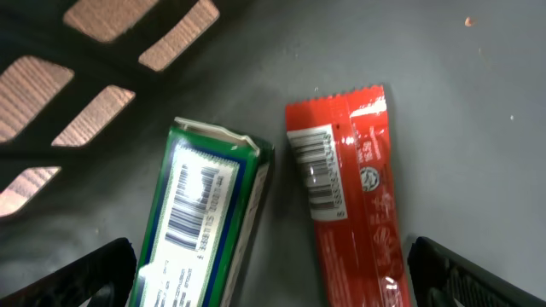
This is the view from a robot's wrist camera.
### Which side of the red packet at pixel (336, 124), left or right as the camera sees it, would you poke so that it slides farther from the green packet at pixel (215, 174)?
left

### If a card slides sideways across the lens and the green packet at pixel (215, 174) is still visible after the red packet at pixel (336, 124) is hidden, which side did the card come from, right or left?
right

